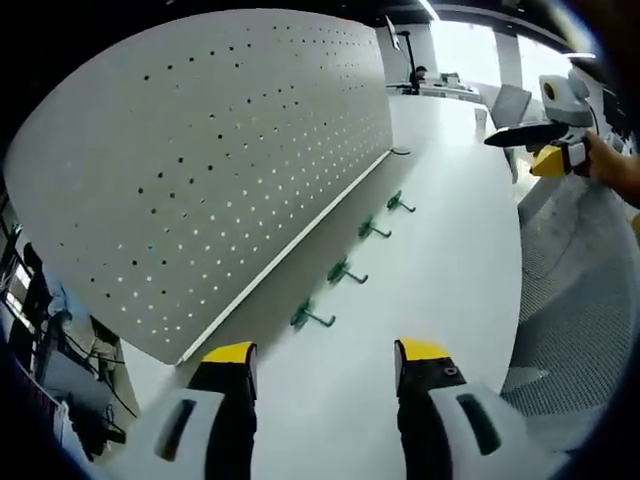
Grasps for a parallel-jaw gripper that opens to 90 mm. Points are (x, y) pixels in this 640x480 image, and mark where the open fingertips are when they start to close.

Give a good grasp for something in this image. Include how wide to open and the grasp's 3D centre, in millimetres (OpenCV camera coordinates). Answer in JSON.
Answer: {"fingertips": [[384, 201], [409, 203]], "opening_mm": 47, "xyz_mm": [134, -76, 362]}

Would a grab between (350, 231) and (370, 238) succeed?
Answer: Yes

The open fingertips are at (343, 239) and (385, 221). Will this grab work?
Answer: Yes

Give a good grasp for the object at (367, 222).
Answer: [[349, 237], [380, 223]]

